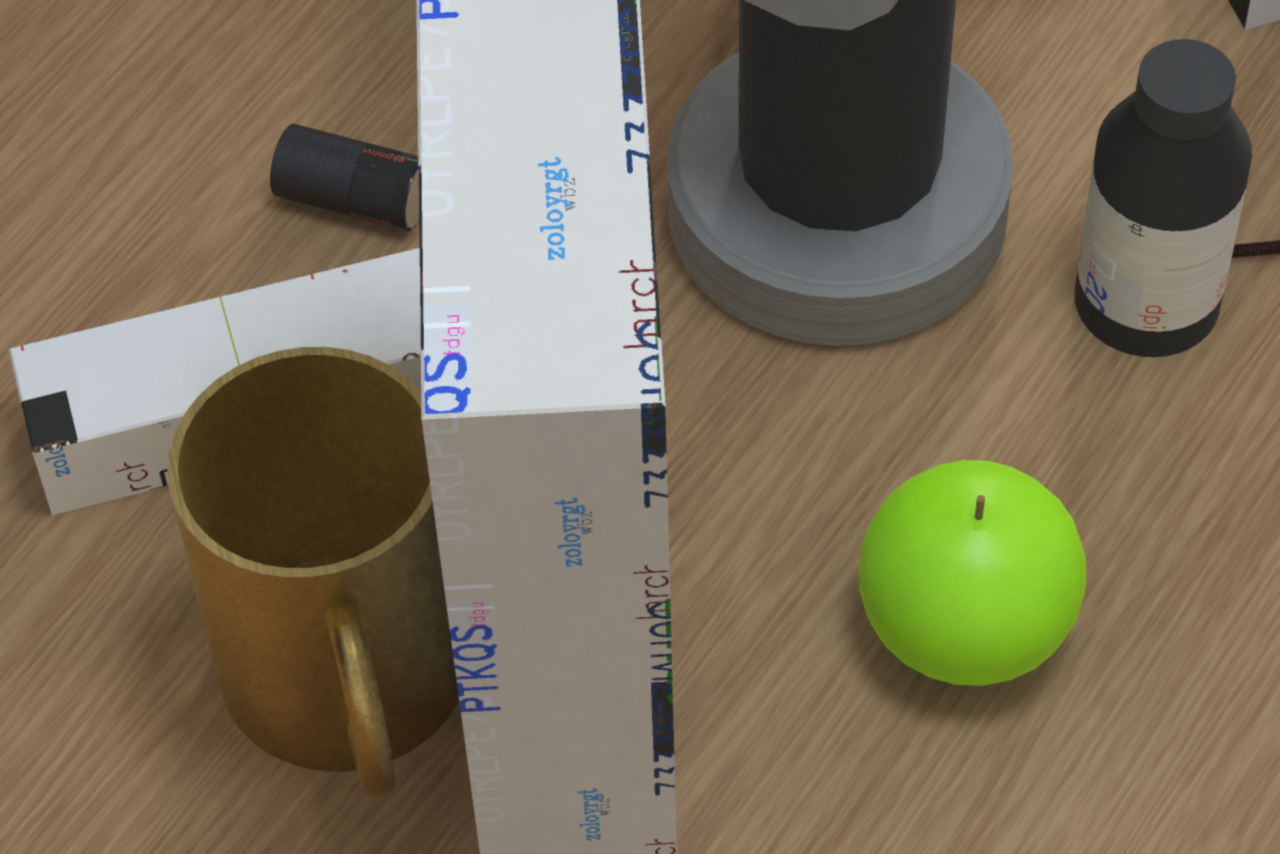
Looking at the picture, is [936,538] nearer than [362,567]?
No

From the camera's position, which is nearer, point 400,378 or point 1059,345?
point 400,378

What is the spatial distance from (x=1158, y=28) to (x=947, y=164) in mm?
126

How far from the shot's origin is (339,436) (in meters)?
1.003

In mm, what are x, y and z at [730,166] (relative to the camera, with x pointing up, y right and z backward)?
(88, 30, -1107)

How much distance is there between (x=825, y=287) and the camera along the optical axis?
108.0 cm

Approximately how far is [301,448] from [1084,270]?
0.891ft

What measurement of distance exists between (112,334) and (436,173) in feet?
1.068

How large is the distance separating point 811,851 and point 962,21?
0.338 m

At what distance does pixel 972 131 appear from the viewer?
1.113 m

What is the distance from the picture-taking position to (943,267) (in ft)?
3.559

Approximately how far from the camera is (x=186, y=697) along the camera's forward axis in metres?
1.036

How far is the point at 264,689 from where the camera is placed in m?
0.986

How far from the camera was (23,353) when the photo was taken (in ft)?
3.497

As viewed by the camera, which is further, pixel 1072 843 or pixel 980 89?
pixel 980 89

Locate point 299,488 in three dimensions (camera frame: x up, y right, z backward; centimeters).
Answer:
(-1.9, -10.6, -102.4)

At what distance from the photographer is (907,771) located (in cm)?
101.6
